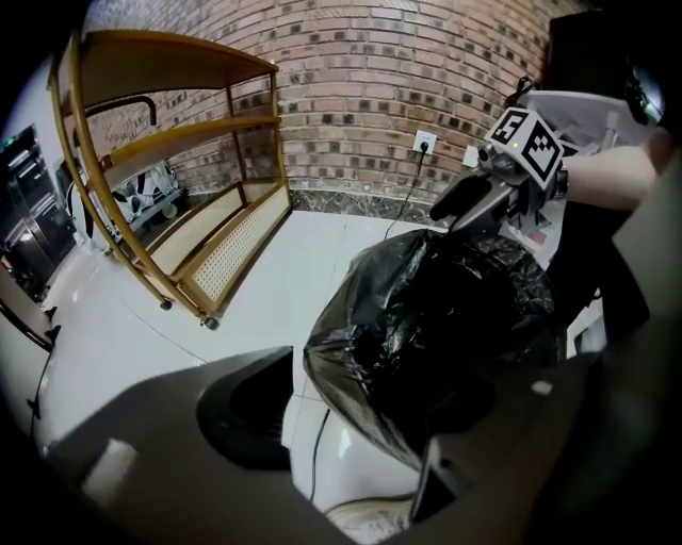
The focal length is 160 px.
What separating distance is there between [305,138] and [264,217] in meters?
0.405

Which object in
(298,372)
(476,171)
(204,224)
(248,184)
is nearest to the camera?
(476,171)

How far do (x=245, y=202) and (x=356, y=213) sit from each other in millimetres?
618

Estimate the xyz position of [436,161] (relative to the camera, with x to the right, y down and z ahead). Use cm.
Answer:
(40.6, -48.3, 58.2)

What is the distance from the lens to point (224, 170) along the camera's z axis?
0.709m

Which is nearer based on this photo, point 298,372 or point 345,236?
point 298,372

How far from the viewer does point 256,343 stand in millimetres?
365

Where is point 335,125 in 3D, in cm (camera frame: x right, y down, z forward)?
(-4.2, -60.6, 54.0)

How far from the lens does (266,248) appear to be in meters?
0.616

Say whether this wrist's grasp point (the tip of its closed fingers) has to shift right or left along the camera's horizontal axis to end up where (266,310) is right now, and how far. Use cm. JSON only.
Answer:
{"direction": "left", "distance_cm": 23.5}

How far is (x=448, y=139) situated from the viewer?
1.652 feet

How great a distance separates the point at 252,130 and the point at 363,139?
1.748 feet

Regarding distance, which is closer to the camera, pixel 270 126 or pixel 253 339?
pixel 253 339

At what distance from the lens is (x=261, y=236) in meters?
0.567

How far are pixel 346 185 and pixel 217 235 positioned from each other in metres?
0.601

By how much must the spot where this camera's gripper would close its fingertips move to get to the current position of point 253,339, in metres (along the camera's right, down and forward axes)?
(-0.250, 0.131, 0.262)

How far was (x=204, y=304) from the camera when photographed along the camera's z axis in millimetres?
329

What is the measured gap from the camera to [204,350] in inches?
12.92

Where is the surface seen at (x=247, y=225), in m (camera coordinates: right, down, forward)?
(-0.322, -0.147, 0.477)

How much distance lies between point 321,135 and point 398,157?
34.7cm

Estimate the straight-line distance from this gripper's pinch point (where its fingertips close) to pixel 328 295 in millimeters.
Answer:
375

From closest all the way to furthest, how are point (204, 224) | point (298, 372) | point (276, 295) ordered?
point (298, 372)
point (276, 295)
point (204, 224)

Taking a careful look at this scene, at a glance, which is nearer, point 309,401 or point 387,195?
point 309,401

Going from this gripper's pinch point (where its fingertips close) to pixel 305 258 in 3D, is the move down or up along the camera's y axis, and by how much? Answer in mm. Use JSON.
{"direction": "up", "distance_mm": 95}

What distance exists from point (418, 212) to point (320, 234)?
0.513 metres

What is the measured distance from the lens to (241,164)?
0.639m

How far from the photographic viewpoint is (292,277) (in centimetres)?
52.3
